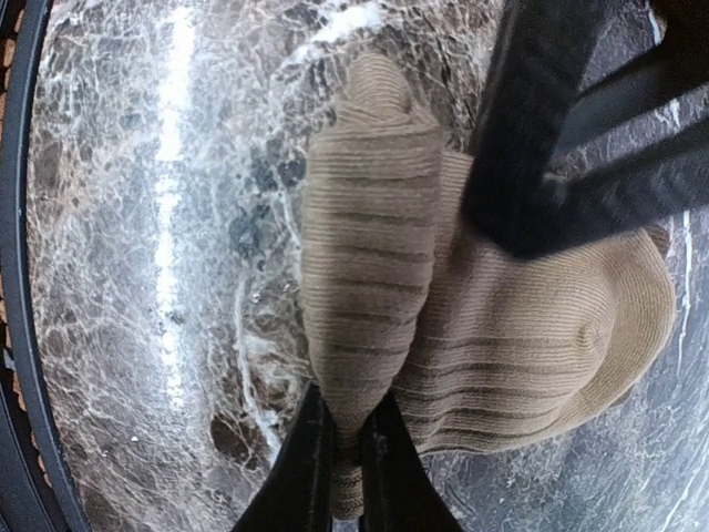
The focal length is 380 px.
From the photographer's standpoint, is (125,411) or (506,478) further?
(506,478)

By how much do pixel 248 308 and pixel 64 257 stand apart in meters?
0.05

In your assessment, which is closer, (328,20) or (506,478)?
(328,20)

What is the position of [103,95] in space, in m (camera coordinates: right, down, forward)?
(-0.058, -0.042, 0.073)

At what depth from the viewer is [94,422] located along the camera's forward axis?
8.7 cm

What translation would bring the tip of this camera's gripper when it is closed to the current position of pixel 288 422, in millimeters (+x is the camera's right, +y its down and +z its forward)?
(-16, 12, 14)

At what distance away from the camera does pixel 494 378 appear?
0.09 metres

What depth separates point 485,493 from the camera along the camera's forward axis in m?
0.11

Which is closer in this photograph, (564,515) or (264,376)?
(264,376)

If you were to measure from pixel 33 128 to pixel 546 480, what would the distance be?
0.668ft

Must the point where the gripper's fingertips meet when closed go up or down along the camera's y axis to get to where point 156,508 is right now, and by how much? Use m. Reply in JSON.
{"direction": "down", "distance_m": 0.047}

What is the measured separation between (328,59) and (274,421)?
0.303 feet

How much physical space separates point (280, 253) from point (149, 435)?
0.06m

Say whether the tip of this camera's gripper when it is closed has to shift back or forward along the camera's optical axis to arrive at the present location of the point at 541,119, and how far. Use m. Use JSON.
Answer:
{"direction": "back", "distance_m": 0.036}

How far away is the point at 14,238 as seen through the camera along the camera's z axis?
0.246 feet

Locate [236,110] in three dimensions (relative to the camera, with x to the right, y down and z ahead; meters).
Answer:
(-0.025, -0.036, 0.080)

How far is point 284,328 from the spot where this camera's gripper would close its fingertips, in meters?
0.02

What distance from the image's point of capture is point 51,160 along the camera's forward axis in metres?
0.07

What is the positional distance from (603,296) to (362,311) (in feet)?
0.25

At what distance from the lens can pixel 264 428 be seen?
0.309 feet

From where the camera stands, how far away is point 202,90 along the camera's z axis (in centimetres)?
7.8

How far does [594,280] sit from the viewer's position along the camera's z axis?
0.09m

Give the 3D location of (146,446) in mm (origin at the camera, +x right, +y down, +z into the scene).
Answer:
(-56, 51, 90)

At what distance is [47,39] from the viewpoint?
0.07 meters

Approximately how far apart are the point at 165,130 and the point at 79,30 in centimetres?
4.1
